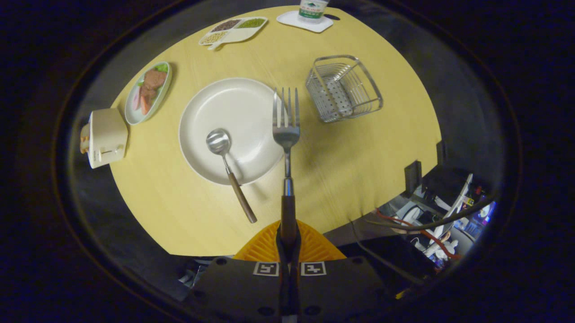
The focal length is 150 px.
> How far apart are the spoon @ column 222, row 151 and the table @ column 359, row 157 in real space, point to point (metres)? Just the number.
0.253
> how far away is the plate @ column 233, row 107 from the camera in this shot
[metres] Just the number.
0.226
> What distance separates the surface at column 216, row 183 from the camera (metres)? Just the number.
0.225
> distance from camera to the table @ column 359, row 157 (metres)? Just the number.
0.264
> Can you tell if the spoon @ column 222, row 151 is more than 0.5 m away from the camera? (Y/N)
N
> depth of the surface at column 262, row 98
[metres] Just the number.
0.221
